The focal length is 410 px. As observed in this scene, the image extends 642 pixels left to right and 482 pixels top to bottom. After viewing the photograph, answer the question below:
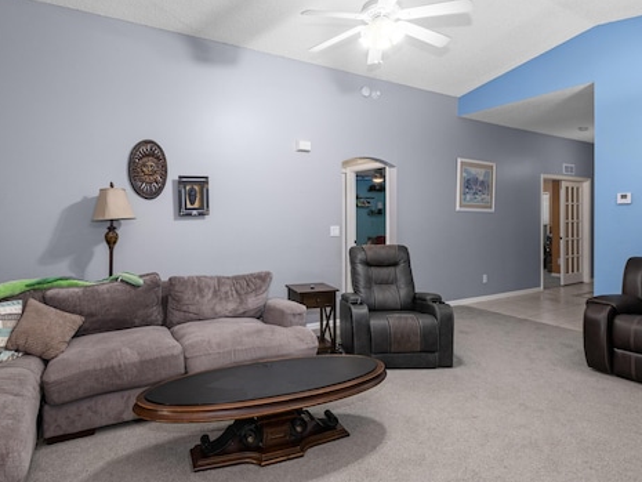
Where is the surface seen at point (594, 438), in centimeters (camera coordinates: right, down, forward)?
(155, 112, 243)

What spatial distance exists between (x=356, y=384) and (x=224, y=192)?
2.58m

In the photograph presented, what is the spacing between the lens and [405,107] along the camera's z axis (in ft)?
17.7

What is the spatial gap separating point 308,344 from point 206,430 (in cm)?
93

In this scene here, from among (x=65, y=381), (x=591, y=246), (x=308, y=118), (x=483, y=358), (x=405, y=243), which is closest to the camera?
(x=65, y=381)

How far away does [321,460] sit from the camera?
2.13 m

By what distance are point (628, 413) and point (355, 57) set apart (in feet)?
13.0

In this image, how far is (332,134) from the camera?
477cm

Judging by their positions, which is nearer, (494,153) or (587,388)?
(587,388)

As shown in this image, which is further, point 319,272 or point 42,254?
point 319,272

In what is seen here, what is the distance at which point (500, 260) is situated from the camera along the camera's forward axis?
6.62 m

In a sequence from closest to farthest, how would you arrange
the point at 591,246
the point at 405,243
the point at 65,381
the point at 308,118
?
the point at 65,381 → the point at 308,118 → the point at 405,243 → the point at 591,246

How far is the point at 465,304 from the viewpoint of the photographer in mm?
6139

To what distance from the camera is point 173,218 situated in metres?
3.80

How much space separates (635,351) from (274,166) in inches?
138

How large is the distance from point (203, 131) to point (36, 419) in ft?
8.96

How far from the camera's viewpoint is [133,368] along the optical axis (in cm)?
243

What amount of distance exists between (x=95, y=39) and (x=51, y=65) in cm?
43

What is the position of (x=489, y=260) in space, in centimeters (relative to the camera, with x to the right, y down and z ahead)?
(259, 29, 646)

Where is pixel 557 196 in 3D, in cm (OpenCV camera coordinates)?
(465, -89, 832)

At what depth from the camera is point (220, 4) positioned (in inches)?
135

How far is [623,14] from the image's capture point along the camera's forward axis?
419 cm

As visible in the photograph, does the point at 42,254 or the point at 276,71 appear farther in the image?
the point at 276,71
